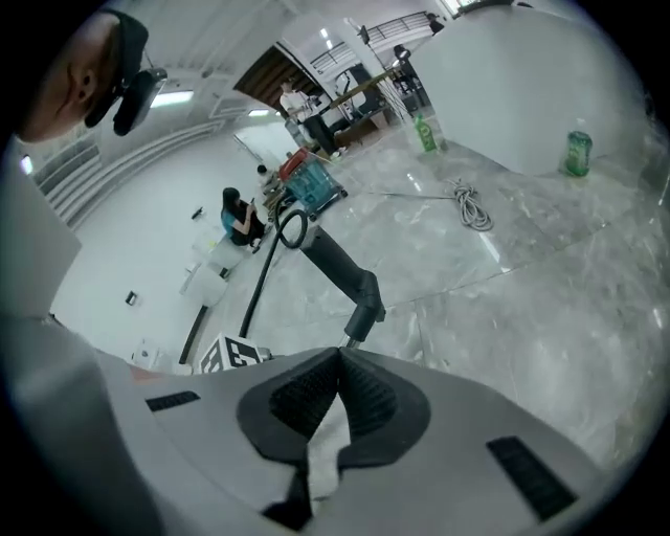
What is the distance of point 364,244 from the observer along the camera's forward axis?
23.98 inches

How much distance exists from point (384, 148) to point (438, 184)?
1021 mm

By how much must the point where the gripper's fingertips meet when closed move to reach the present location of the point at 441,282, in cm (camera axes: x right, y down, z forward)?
(26.1, -2.2, 24.9)

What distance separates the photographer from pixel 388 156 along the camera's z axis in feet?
3.365

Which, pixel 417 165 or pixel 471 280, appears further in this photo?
pixel 417 165

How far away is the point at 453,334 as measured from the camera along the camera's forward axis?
10.84 inches

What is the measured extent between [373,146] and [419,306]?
1.880 metres

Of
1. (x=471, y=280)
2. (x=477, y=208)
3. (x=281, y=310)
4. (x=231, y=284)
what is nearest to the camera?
(x=471, y=280)

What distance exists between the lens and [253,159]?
10.806 feet

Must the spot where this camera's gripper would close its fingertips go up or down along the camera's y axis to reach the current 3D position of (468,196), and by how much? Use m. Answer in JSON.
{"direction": "up", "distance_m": 0.287}

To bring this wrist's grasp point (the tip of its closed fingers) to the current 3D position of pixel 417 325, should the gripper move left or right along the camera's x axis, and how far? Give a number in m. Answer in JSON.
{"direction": "right", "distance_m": 0.187}

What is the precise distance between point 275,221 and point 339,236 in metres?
0.616

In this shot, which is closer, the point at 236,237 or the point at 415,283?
the point at 415,283

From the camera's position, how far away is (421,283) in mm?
387

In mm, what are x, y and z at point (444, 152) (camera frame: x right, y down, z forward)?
(573, -641, 653)

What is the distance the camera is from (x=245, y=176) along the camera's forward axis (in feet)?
9.879

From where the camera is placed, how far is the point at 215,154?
7.848 feet

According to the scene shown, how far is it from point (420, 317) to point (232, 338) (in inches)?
14.47

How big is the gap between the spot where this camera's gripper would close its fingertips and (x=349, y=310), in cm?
37.8

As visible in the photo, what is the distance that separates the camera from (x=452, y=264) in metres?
0.359

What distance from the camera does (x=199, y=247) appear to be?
1.809 metres

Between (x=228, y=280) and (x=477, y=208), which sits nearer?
(x=477, y=208)

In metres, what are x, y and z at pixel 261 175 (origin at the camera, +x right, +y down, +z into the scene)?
(-1.723, -2.082, 2.990)

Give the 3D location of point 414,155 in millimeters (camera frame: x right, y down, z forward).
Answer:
(469, -717, 815)

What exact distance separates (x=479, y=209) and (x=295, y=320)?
741 mm

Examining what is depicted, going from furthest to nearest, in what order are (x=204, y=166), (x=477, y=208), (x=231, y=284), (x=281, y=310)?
(x=204, y=166), (x=231, y=284), (x=281, y=310), (x=477, y=208)

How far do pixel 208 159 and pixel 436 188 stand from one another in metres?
3.957
